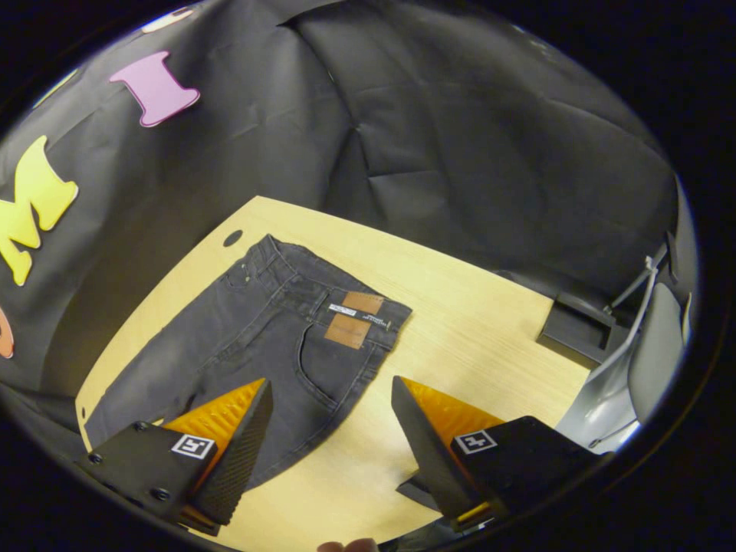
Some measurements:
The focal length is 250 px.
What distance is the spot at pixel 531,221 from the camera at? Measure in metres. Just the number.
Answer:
0.75
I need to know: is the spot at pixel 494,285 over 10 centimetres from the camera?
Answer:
Yes
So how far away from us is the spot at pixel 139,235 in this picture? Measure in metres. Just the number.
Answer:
0.38
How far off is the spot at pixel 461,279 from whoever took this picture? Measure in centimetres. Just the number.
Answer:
24
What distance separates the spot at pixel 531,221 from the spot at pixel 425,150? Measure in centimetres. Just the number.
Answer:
48
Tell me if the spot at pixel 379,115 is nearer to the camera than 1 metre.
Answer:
Yes
